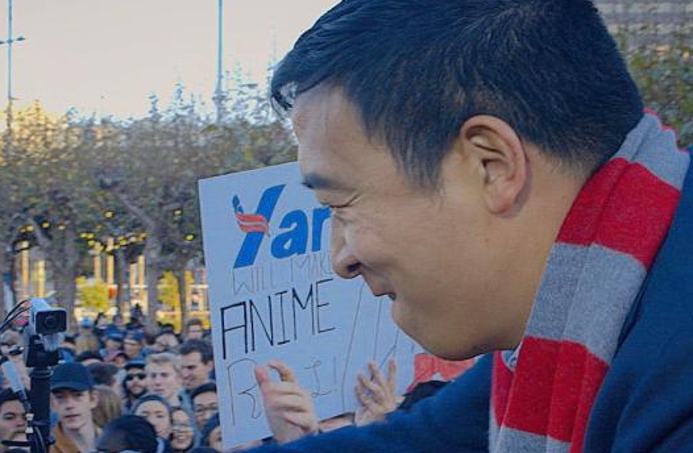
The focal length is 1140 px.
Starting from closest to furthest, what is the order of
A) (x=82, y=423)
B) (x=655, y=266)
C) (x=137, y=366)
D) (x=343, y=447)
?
1. (x=655, y=266)
2. (x=343, y=447)
3. (x=82, y=423)
4. (x=137, y=366)

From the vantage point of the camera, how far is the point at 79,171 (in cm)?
2599

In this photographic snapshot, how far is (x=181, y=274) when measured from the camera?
2524 centimetres

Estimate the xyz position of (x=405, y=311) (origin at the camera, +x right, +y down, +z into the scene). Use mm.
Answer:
(79, 116, 1546)

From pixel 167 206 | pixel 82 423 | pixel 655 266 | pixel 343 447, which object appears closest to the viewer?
pixel 655 266

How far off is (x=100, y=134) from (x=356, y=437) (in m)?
25.4

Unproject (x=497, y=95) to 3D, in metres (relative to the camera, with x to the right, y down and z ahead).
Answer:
(0.19, -0.17, 1.47)

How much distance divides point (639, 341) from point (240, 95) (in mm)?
19281

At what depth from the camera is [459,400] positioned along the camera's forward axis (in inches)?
79.8

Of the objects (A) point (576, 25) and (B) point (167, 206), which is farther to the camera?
(B) point (167, 206)

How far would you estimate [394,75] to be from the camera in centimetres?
148

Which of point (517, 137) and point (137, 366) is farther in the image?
point (137, 366)

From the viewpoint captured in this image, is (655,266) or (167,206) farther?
(167,206)

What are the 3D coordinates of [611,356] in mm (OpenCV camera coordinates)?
(302, 148, 1311)

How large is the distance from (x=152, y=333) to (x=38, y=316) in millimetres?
14491

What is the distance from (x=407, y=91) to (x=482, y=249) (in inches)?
8.9

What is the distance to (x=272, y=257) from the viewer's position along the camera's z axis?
5285 mm

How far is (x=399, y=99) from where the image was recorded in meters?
1.48

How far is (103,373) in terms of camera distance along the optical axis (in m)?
10.5

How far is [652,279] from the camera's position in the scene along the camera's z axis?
131 centimetres

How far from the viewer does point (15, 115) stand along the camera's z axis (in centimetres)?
3017

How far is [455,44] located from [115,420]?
18.7ft

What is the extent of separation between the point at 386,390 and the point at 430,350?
10.7ft
